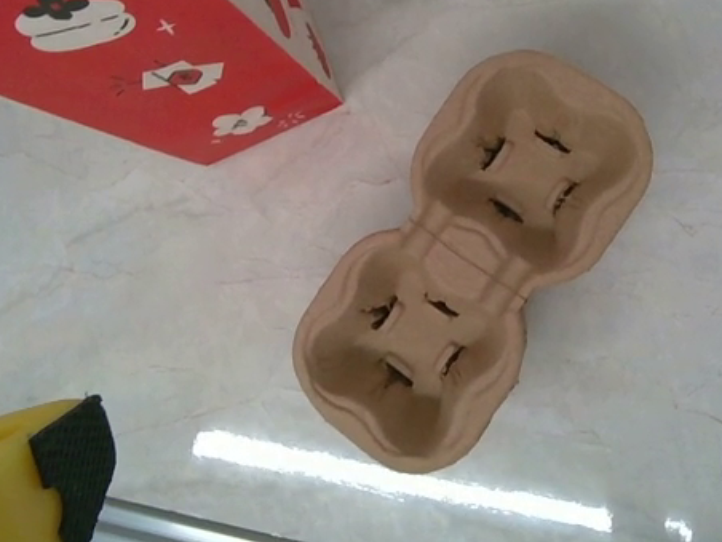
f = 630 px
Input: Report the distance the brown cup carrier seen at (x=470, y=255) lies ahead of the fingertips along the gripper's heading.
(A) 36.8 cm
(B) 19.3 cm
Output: (B) 19.3 cm
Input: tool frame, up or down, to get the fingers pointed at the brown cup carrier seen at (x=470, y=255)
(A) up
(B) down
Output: (B) down
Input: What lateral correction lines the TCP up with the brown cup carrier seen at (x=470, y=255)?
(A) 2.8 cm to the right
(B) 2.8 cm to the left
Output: (A) 2.8 cm to the right
